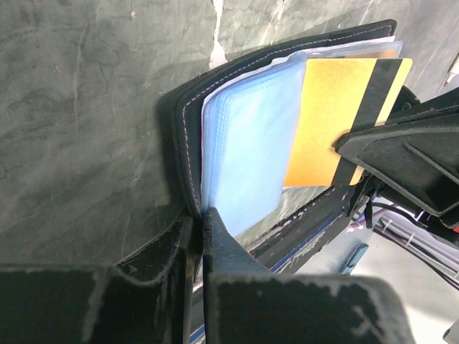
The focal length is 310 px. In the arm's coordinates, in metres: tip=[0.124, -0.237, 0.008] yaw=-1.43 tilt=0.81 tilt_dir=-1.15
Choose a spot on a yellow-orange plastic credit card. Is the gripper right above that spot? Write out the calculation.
Yellow-orange plastic credit card: at (351, 86)
Going straight down, the gripper lands at: (194, 206)
Error right in the image ≈ 0.081 m
Error up in the image ≈ 0.046 m
Image right, in the arm's axes = (cos(yaw), sin(yaw)) = (cos(-1.43), sin(-1.43)) = (0.140, -0.990)
Image up, in the arm's axes = (-sin(yaw), cos(yaw)) = (0.990, 0.140)
Move = error right × image right + error up × image up = 0.081 × (0.140, -0.990) + 0.046 × (0.990, 0.140) = (0.057, -0.074) m
New position = tip + move = (0.124, -0.237) + (0.057, -0.074) = (0.181, -0.311) m
Distance to move = √(0.057² + (-0.074)²) = 0.093 m
Lined up (within 0.02 m)? 0.093 ≥ 0.02, so no
